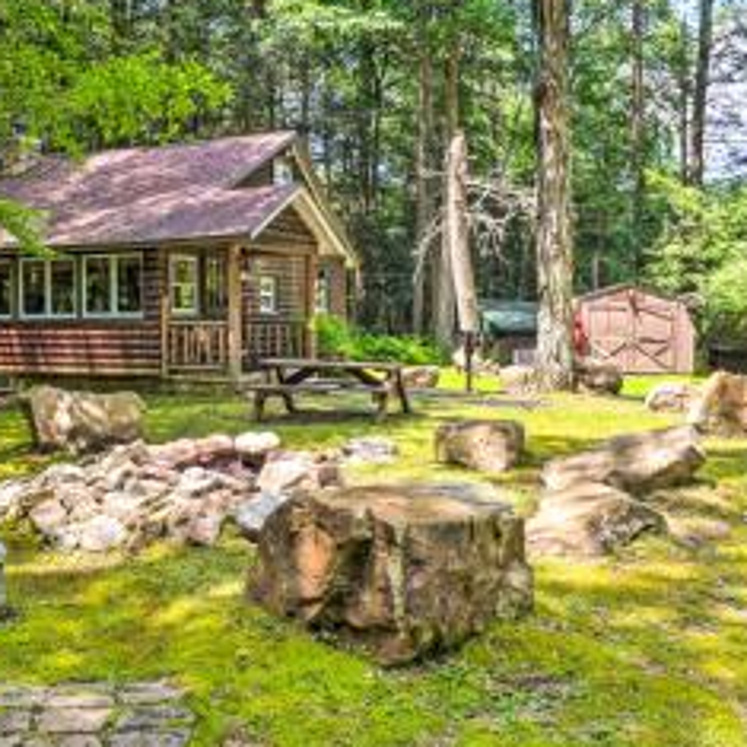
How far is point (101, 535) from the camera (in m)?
6.234
